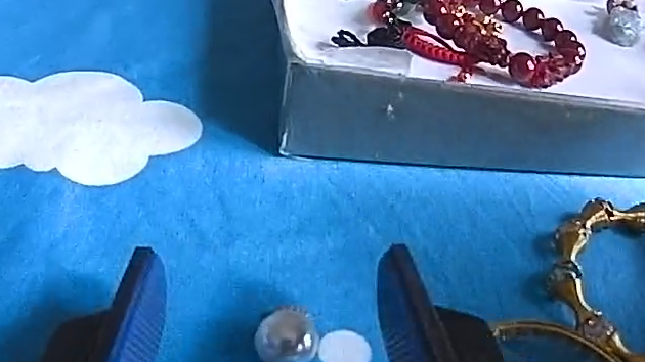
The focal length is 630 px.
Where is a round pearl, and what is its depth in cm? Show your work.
Pixel: (288, 340)
Endpoints: (258, 354), (314, 326)
Size in the image = sqrt((314 - 258)^2 + (354 - 326)^2) = 63 px
True size: about 1.4 cm
Distance = focal length * true size / size in the image = 630 * 1.4 / 63 = 14.0 cm
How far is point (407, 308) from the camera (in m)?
0.099
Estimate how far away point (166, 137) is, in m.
0.197
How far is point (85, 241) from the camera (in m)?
0.156
